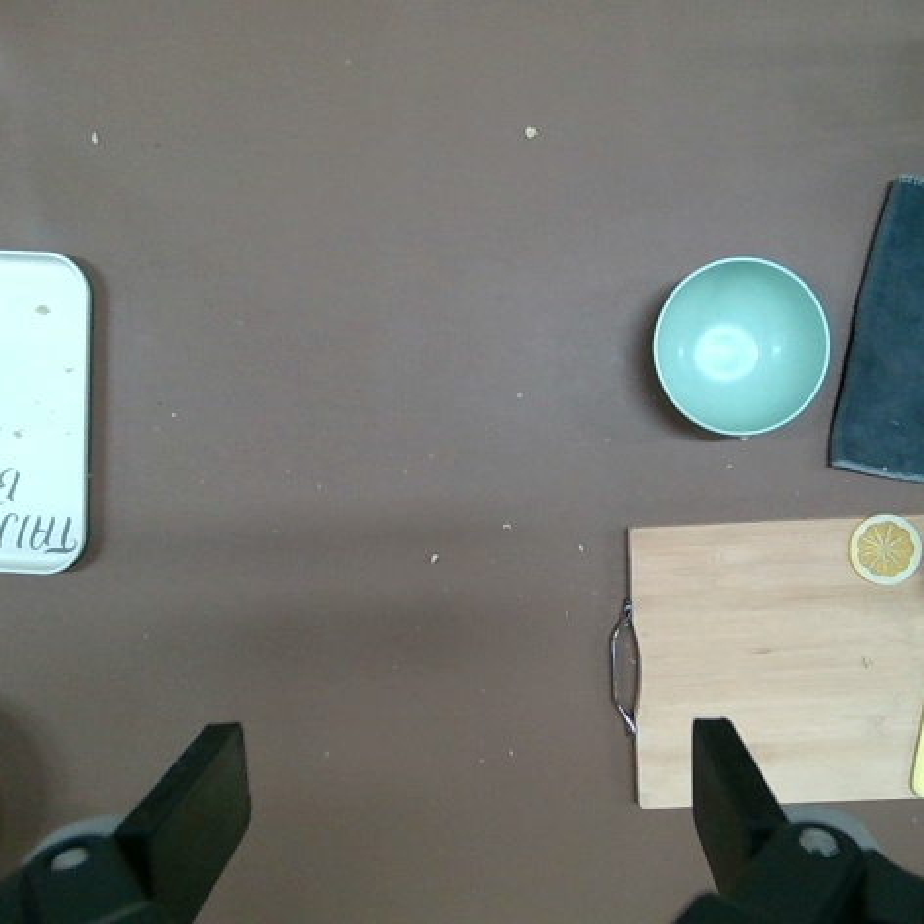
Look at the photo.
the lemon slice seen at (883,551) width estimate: 5.8 cm
